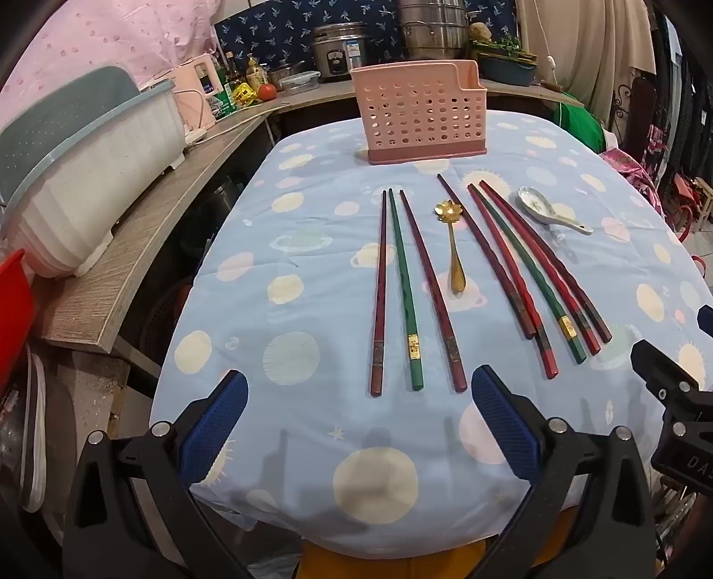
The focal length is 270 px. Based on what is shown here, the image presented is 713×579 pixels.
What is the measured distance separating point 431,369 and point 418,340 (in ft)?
0.076

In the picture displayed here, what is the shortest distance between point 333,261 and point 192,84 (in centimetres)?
74.9

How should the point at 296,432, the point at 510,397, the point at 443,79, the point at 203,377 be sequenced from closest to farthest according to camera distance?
the point at 510,397, the point at 296,432, the point at 203,377, the point at 443,79

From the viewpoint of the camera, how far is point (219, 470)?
148 mm

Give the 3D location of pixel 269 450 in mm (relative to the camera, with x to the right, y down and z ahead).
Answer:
(-60, 110, 157)

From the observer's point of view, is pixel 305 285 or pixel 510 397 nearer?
pixel 510 397

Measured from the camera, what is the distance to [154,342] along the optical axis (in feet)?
1.611

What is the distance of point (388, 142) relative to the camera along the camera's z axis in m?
0.345

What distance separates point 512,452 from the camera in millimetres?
70

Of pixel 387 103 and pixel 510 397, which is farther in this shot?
pixel 387 103

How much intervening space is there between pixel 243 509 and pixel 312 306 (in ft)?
0.565

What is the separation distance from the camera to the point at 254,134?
2.210 ft

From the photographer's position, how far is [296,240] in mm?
289

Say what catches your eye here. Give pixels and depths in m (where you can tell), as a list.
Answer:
- blue planet-print cloth (312,250): 0.274 m
- white ceramic spoon (546,209): 0.247 m
- wooden counter (147,232): 0.262 m
- white dish rack (89,178)
- pink perforated utensil holder (421,118): 0.311 m
- gold flower spoon (452,245): 0.243 m

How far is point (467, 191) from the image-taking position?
11.57 inches

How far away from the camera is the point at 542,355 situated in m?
0.160

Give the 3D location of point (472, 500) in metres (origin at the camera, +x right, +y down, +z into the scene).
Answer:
(0.068, 0.126, 0.115)

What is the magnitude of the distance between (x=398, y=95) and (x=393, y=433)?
1.214ft
